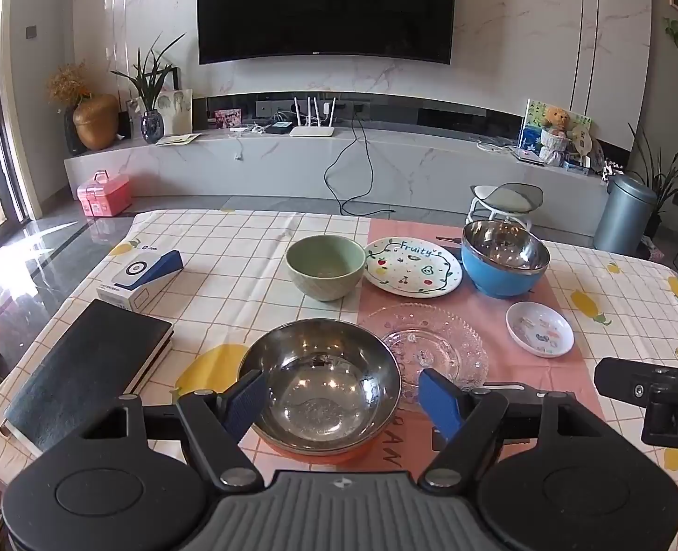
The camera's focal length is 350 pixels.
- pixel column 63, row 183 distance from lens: 1.731 m.
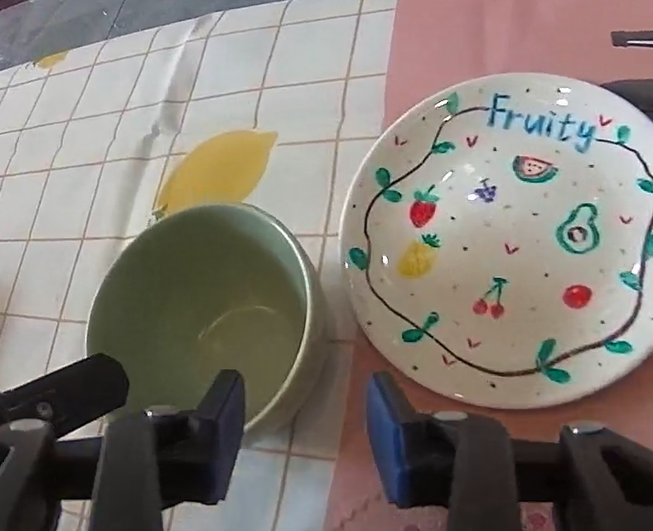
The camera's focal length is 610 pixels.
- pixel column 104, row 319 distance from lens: 0.221 m.
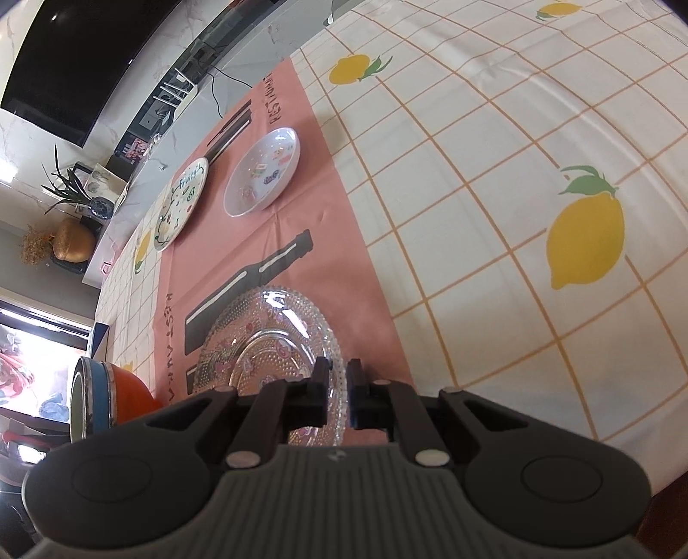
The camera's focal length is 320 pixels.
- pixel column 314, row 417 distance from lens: 0.092 m.
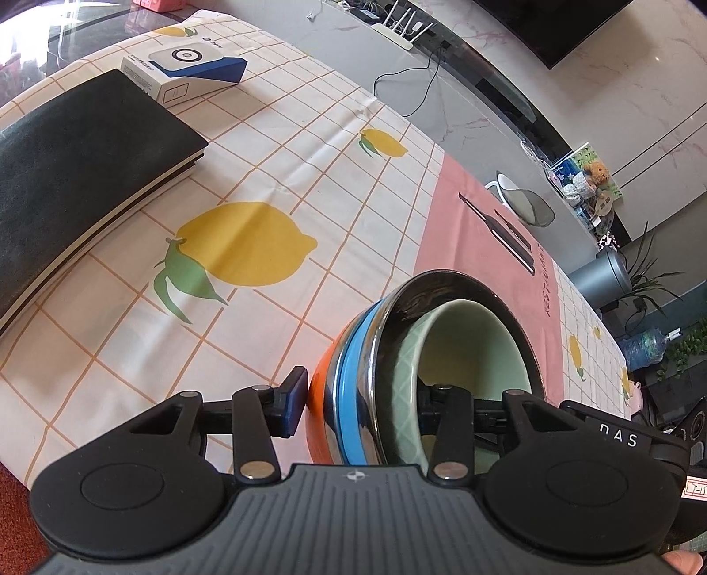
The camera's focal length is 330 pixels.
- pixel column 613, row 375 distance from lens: 0.526 m.
